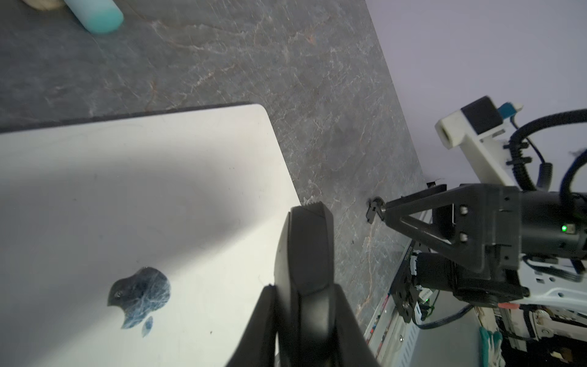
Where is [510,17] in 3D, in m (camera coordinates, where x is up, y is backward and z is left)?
(0.313, -0.419, -0.437)

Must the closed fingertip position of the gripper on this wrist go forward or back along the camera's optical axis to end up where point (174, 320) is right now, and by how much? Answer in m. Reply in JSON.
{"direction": "forward", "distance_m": 0.045}

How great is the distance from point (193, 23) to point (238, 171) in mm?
145

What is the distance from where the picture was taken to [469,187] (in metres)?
0.146

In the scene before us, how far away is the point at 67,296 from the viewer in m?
0.112

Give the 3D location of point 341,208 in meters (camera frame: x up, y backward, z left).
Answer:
(-0.038, -0.304, -0.068)

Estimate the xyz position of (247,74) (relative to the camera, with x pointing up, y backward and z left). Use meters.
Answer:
(0.114, -0.235, 0.056)

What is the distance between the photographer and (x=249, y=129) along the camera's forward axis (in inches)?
8.22

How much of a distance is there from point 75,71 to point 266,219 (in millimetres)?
171

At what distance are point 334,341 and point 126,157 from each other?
6.30 inches

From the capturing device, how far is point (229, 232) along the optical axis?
0.176m

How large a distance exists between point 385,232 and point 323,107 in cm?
23.4

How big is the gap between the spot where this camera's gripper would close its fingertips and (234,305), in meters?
0.099

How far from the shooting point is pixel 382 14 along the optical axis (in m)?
0.522

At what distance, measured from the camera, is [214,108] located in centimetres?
20.1

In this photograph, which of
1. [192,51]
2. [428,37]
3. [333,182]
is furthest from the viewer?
[428,37]

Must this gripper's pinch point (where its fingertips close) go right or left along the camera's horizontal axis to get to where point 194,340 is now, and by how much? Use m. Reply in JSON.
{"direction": "left", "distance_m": 0.072}

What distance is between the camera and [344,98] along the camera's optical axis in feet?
1.197

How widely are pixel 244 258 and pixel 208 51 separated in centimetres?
19.2

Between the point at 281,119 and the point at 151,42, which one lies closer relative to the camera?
the point at 151,42

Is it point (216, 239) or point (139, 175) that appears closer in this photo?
point (139, 175)

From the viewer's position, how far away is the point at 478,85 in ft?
1.578

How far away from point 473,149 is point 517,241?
8.0cm

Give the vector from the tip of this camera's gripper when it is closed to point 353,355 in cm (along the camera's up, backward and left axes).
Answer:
(0.9, 4.2, -1.5)

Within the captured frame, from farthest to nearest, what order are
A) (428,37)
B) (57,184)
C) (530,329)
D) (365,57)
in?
1. (530,329)
2. (428,37)
3. (365,57)
4. (57,184)

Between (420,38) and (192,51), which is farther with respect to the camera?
(420,38)

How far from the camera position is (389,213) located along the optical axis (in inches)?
7.15
